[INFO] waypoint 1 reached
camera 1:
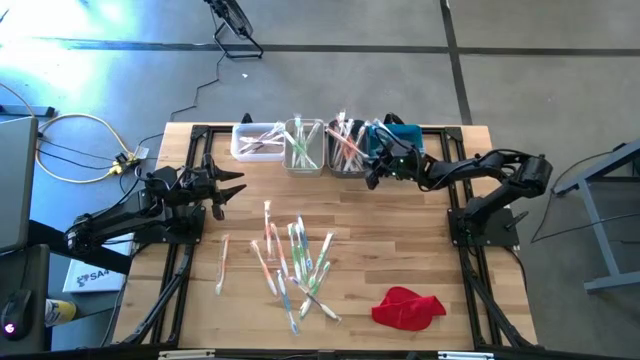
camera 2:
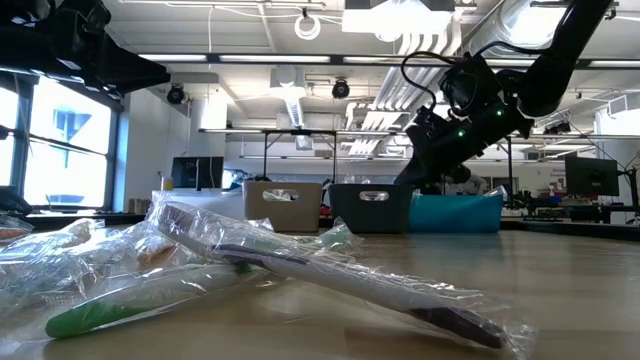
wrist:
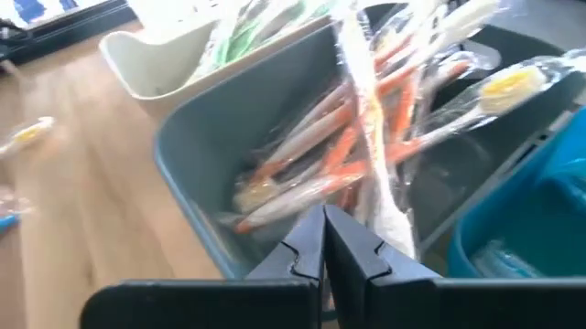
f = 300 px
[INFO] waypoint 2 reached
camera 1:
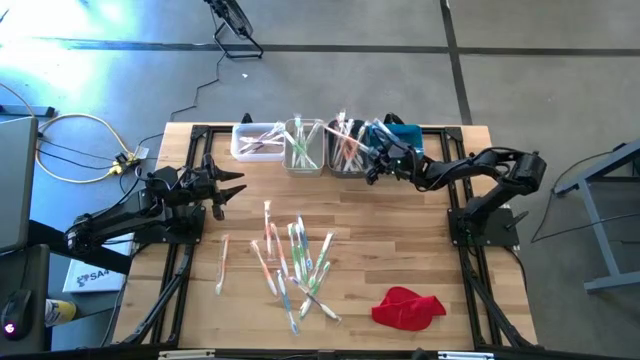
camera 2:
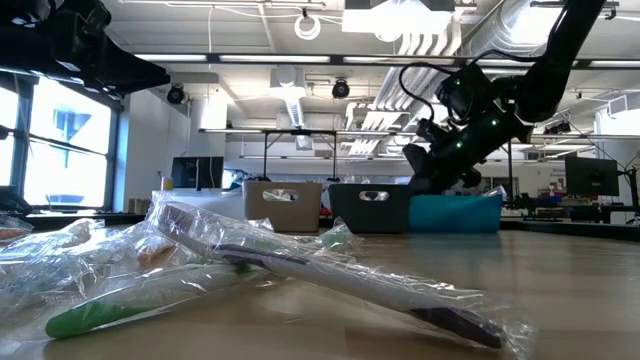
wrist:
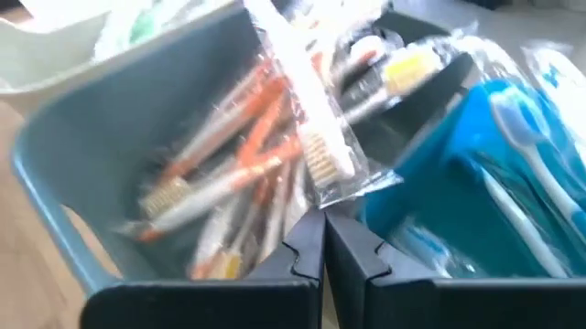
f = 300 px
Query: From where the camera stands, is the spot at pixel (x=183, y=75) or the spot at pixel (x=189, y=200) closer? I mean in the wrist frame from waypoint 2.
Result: The spot at pixel (x=189, y=200) is nearer.
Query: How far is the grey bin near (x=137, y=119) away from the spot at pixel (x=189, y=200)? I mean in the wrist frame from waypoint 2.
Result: That's roughly 61 mm.
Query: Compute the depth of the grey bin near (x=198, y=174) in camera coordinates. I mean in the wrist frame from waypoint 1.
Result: The depth is 180 mm.
